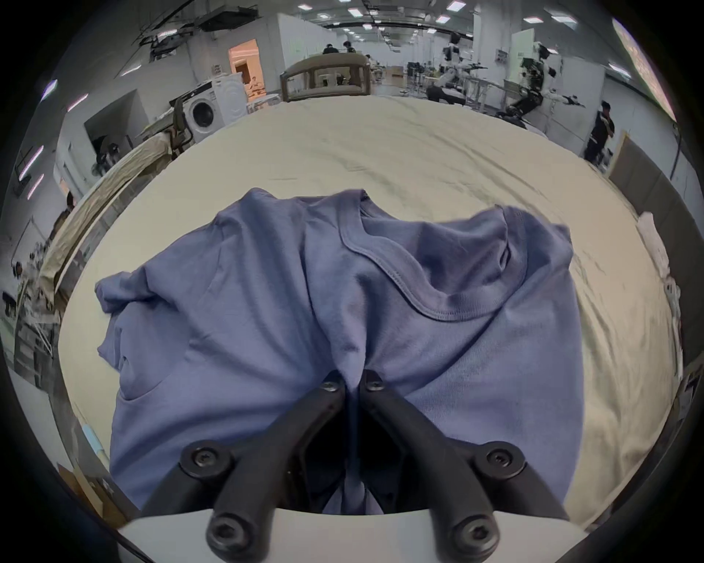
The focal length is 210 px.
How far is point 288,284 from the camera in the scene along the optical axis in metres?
0.130

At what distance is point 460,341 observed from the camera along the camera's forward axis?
112 millimetres

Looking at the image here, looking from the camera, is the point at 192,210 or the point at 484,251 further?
the point at 192,210

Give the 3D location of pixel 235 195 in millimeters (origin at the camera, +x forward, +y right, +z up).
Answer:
(216, -144, 107)

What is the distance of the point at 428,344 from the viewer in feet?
0.368

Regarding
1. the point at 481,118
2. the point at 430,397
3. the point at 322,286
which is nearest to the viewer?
the point at 430,397

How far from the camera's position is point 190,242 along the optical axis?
0.540 ft

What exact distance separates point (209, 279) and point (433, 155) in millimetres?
306

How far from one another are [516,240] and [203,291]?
262mm

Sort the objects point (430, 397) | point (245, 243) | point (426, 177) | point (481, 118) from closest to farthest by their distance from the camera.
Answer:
1. point (430, 397)
2. point (245, 243)
3. point (426, 177)
4. point (481, 118)

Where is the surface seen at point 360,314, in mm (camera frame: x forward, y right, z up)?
(115, 4, -18)

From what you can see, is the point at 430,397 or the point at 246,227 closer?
the point at 430,397

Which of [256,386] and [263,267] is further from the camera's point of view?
[263,267]

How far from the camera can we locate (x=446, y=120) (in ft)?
1.243

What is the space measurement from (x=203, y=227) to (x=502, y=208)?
296 millimetres

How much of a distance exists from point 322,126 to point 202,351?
1.409 feet

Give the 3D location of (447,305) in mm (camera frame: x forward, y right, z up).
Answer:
(124, 60, -15)

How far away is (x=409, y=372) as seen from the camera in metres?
0.107

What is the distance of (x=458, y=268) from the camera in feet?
0.434

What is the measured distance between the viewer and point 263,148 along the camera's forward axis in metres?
0.299

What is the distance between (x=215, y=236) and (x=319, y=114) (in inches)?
18.52

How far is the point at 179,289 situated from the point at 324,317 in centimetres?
13.1

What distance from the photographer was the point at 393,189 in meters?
0.196
